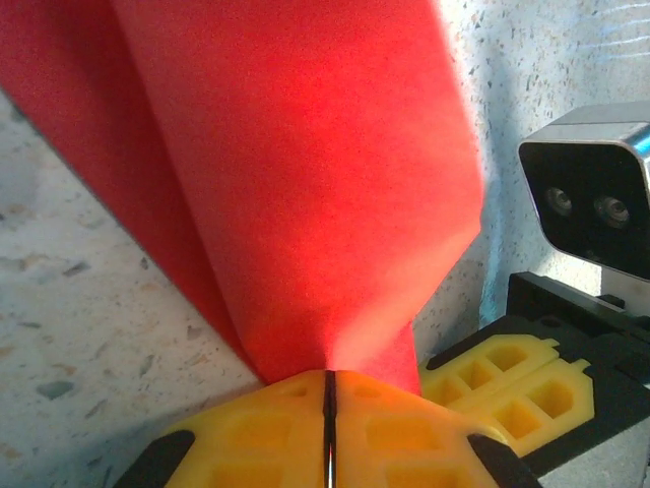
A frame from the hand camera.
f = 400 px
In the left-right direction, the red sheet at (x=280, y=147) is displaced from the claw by 0.9 centimeters left.
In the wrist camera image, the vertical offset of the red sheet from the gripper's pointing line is 5.6 centimeters up.
